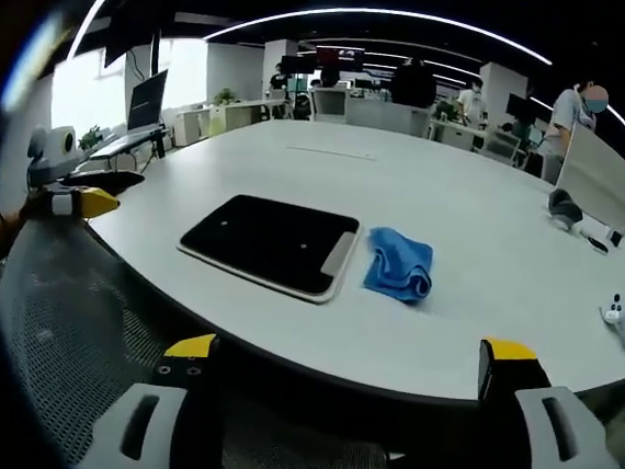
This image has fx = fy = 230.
Query: What depth would a depth sensor at the camera report for the point at (341, 323)?
A) 0.198 m
B) 0.444 m
C) 0.132 m
D) 0.296 m
Result: A) 0.198 m
Query: What depth would a depth sensor at the camera report for the point at (280, 364)?
A) 0.104 m
B) 0.166 m
C) 0.066 m
D) 0.264 m
Result: B) 0.166 m
Query: What depth would a depth sensor at the camera report for the point at (435, 244)?
A) 1.144 m
B) 0.578 m
C) 0.292 m
Result: C) 0.292 m
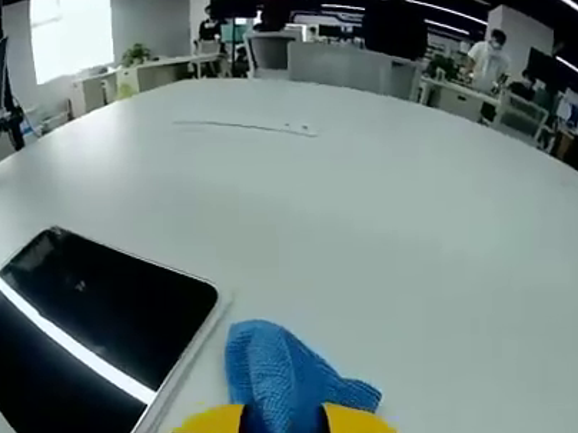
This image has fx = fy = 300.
Query: What depth would a depth sensor at the camera report for the point at (444, 319)?
A) 1.667 m
B) 0.178 m
C) 0.375 m
D) 0.791 m
Result: B) 0.178 m
Query: What depth would a depth sensor at the camera report for the point at (231, 15)?
A) 10.140 m
B) 5.723 m
C) 1.823 m
D) 3.230 m
Result: D) 3.230 m
Query: What depth would a depth sensor at the camera report for the point at (341, 69)?
A) 1.889 m
B) 1.143 m
C) 0.691 m
Result: B) 1.143 m
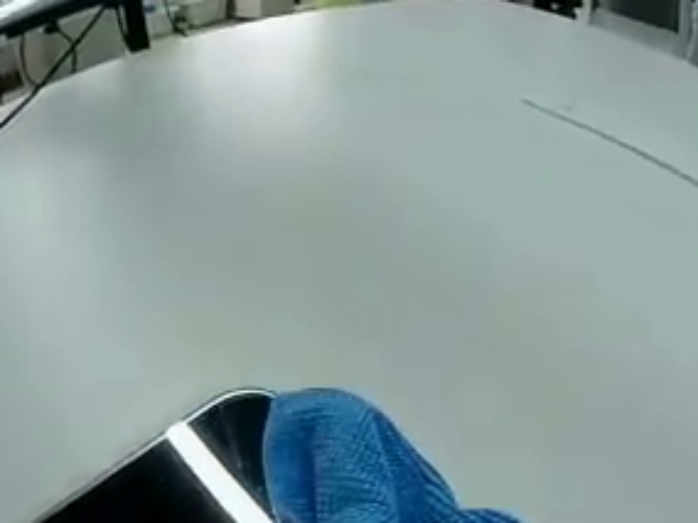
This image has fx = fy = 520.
Query: What depth would a depth sensor at the camera report for the point at (101, 335)?
A) 0.194 m
B) 0.098 m
Result: A) 0.194 m
Query: What depth would a depth sensor at the camera report for the point at (539, 276)?
A) 0.225 m
B) 0.113 m
Result: A) 0.225 m
Query: What depth would a depth sensor at the camera report for the point at (657, 121)?
A) 0.254 m
B) 0.151 m
C) 0.427 m
Result: C) 0.427 m
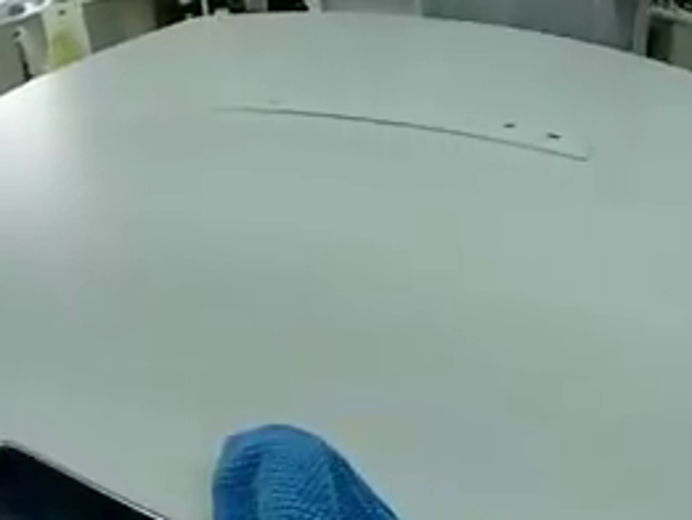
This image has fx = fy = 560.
Query: What depth would a depth sensor at the camera report for the point at (372, 179)?
A) 0.655 m
B) 0.332 m
C) 0.168 m
Result: B) 0.332 m
Query: What depth would a depth sensor at the camera report for the point at (518, 433)?
A) 0.961 m
B) 0.302 m
C) 0.539 m
D) 0.170 m
Result: D) 0.170 m
Query: What depth would a depth sensor at the camera report for the point at (375, 187)?
A) 0.322 m
B) 0.530 m
Result: A) 0.322 m
